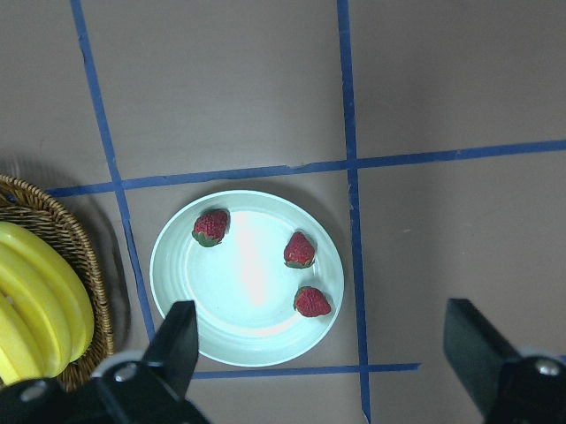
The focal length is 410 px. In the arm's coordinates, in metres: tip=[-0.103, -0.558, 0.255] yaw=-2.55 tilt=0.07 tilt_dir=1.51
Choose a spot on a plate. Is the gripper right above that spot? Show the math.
Plate: at (239, 282)
Spot straight below the gripper: (318, 182)
Error right in the image ≈ -0.084 m
Error up in the image ≈ -0.107 m
Image right, in the arm's axes = (cos(yaw), sin(yaw)) = (cos(-2.55), sin(-2.55)) = (-0.830, -0.558)
Image up, in the arm's axes = (-sin(yaw), cos(yaw)) = (0.558, -0.830)
Move = error right × image right + error up × image up = -0.084 × (-0.830, -0.558) + (-0.107) × (0.558, -0.830) = (0.010, 0.136) m
Target = tip + move = (-0.103, -0.558) + (0.010, 0.136) = (-0.093, -0.422) m
Distance to move = √(0.010² + 0.136²) = 0.136 m
Lined up (within 0.02 m)? 0.136 ≥ 0.02, so no
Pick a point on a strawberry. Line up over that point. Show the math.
Strawberry: at (311, 304)
Spot straight below the gripper: (318, 182)
Error right in the image ≈ -0.007 m
Error up in the image ≈ -0.118 m
Image right, in the arm's axes = (cos(yaw), sin(yaw)) = (cos(-2.55), sin(-2.55)) = (-0.830, -0.558)
Image up, in the arm's axes = (-sin(yaw), cos(yaw)) = (0.558, -0.830)
Move = error right × image right + error up × image up = -0.007 × (-0.830, -0.558) + (-0.118) × (0.558, -0.830) = (-0.060, 0.102) m
Target = tip + move = (-0.103, -0.558) + (-0.060, 0.102) = (-0.163, -0.456) m
Distance to move = √((-0.060)² + 0.102²) = 0.118 m
Lined up before moving (within 0.02 m)? 0.118 ≥ 0.02, so no
